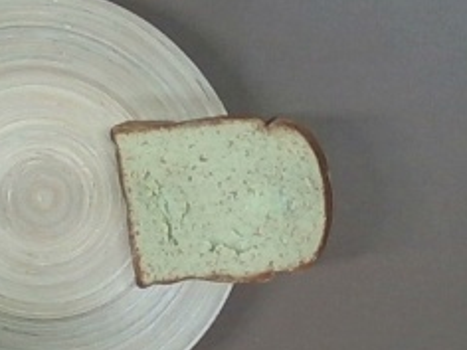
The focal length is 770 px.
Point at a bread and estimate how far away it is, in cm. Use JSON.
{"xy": [224, 200], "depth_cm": 50.5}
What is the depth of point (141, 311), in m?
0.556
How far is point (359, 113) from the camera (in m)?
0.543
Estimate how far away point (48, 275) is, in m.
0.566
